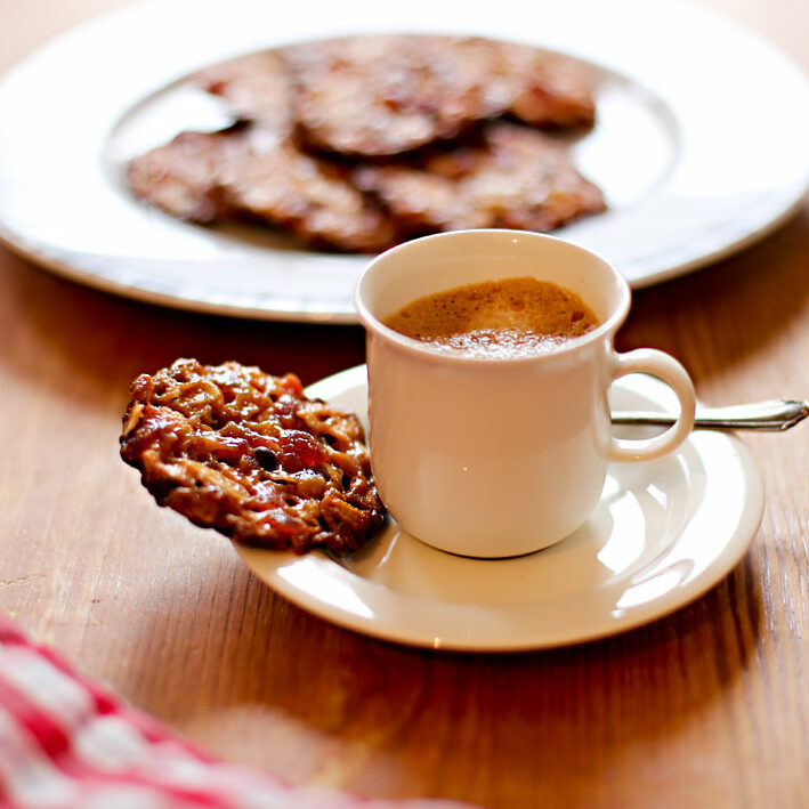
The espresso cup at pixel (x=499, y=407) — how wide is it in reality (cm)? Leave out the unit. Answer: 8.0
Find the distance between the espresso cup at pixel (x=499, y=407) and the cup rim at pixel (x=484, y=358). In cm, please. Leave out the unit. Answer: 1.2
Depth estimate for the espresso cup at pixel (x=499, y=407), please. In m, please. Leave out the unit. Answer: 0.401
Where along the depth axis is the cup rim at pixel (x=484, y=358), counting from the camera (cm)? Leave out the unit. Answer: 40.0
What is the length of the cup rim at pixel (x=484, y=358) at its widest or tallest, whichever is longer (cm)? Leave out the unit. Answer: 6.5
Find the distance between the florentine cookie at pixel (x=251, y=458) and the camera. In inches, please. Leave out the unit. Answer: 16.8
